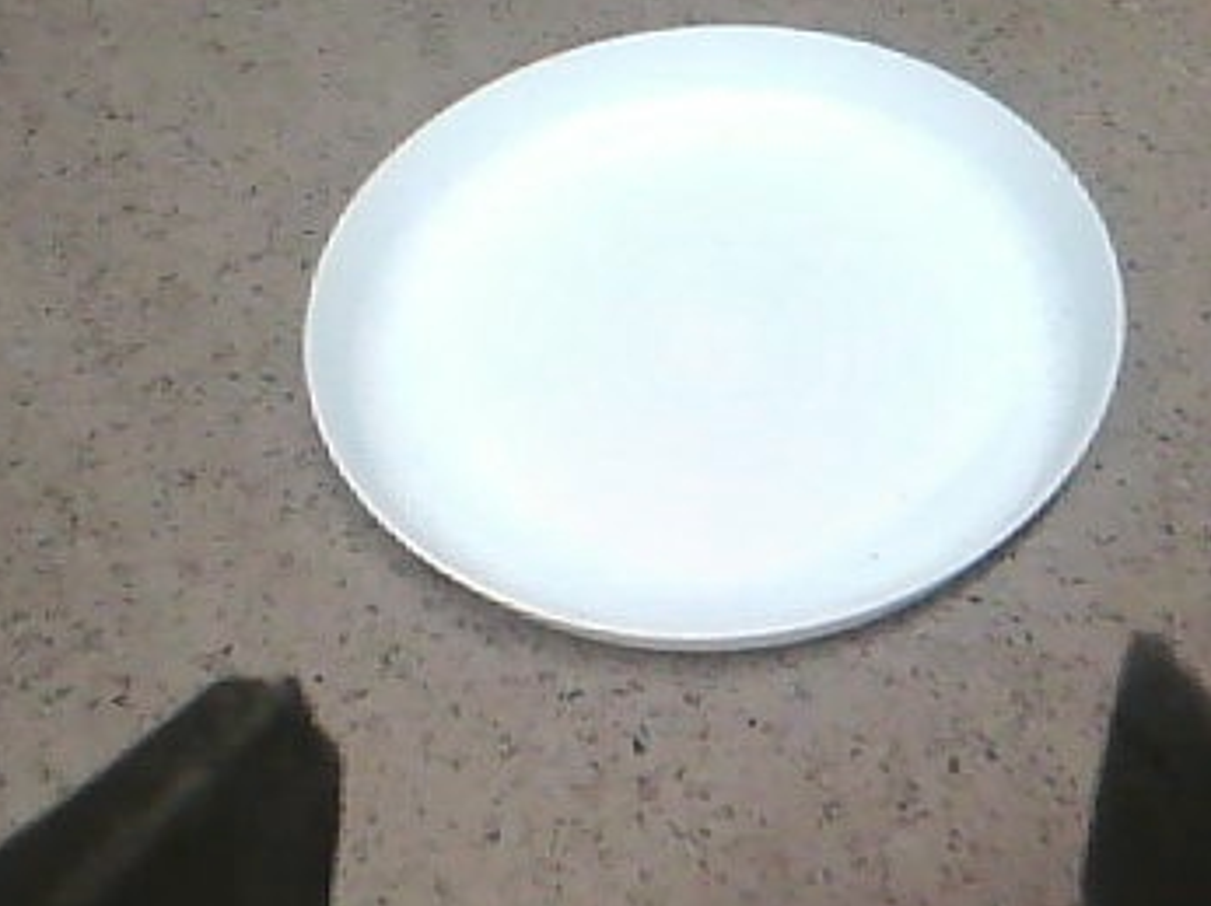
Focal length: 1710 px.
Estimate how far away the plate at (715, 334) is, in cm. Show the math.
Physical span ≈ 18.1 cm
Edge pixels: (306, 337), (1121, 337)
Span in pixels = 1121 − 306 = 815 px
Depth = focal length × physical span ÷ span in pixels = 1710 × 18.1 ÷ 815 = 38.0 cm
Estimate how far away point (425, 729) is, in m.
0.345
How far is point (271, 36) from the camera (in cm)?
48.4
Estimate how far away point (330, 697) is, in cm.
35.1
